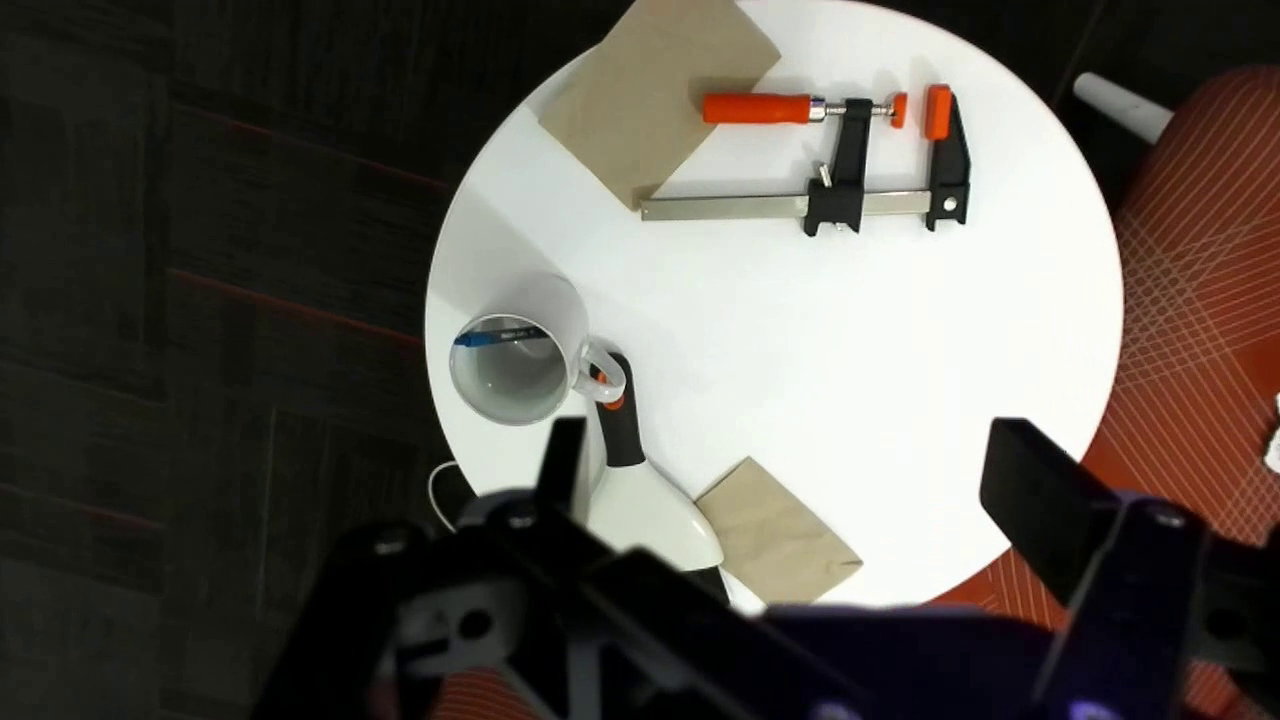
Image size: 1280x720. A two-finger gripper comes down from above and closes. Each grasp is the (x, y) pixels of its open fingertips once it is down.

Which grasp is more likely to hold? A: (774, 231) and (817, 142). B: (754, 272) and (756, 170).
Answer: A

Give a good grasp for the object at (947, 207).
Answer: [[791, 173], [883, 158]]

